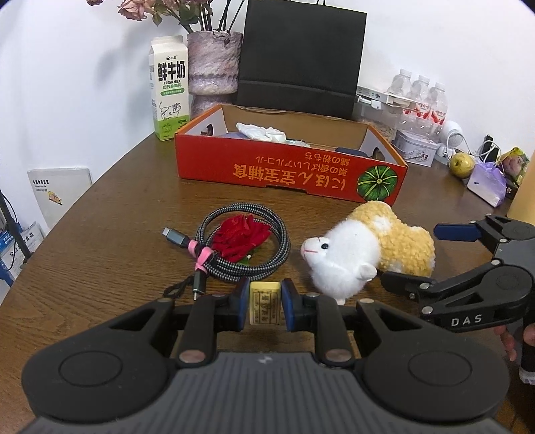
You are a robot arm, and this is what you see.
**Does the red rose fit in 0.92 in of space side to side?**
No.

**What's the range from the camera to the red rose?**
Around 8.3 in.

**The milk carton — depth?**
Around 14.9 in.

